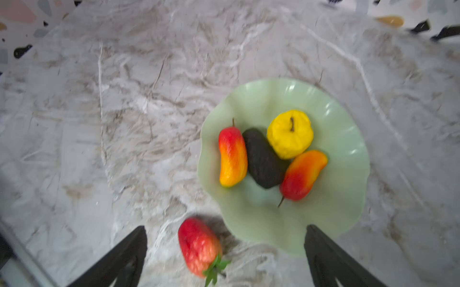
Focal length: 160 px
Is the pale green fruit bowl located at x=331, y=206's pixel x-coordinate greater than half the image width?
Yes.
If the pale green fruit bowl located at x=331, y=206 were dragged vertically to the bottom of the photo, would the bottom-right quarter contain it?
Yes.
